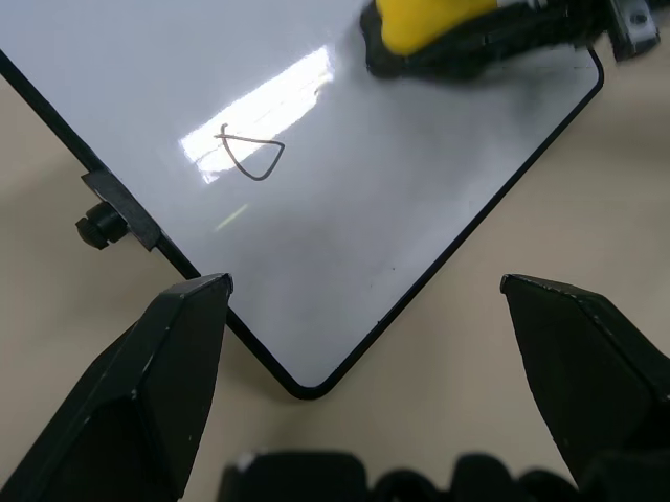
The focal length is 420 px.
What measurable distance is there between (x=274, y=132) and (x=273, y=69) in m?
0.025

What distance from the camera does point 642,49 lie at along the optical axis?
15.1 cm

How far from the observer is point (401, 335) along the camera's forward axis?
180 mm

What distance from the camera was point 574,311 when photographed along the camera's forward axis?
76 millimetres

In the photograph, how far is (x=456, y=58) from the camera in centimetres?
18.0

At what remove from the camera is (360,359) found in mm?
174

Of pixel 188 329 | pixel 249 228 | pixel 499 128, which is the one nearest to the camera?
pixel 188 329

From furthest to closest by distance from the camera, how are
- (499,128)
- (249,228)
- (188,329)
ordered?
(499,128)
(249,228)
(188,329)

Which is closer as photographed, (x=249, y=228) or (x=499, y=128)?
(x=249, y=228)

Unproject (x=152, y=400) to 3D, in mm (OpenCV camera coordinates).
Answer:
(-28, 22, 62)

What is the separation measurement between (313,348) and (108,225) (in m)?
0.083

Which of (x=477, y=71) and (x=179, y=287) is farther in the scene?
(x=477, y=71)

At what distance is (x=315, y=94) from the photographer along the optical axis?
16.6 cm

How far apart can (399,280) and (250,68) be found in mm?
104

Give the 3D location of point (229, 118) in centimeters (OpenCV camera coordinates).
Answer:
(-3.8, -4.9, 14.9)

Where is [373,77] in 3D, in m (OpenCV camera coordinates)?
(0.017, -0.076, 0.177)

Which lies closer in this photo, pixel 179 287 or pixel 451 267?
pixel 179 287

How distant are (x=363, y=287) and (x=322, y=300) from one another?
0.020m

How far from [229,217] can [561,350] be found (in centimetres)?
10.9

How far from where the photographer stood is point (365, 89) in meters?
0.175

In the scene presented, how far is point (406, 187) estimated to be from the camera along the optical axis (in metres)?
0.183

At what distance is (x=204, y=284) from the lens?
0.090 metres

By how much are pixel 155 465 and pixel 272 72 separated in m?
0.139
